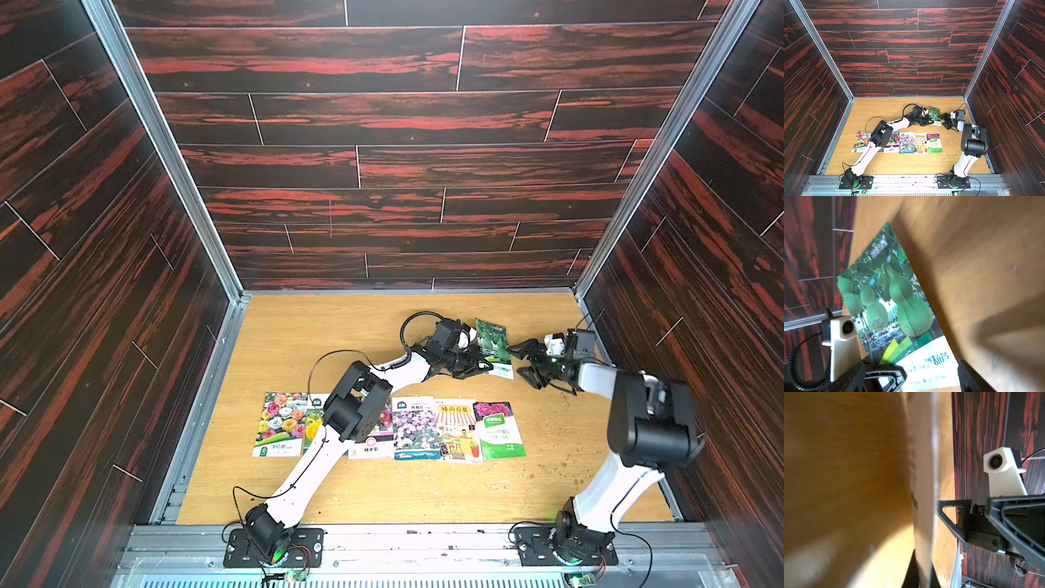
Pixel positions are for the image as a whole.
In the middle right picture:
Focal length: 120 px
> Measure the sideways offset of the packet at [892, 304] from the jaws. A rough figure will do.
I need to move sideways to line up with the packet at [892, 304], and the move is 2 cm left.
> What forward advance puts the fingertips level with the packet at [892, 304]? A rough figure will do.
Looking down the gripper's axis, the fingertips are behind the packet at [892, 304] by 6 cm.
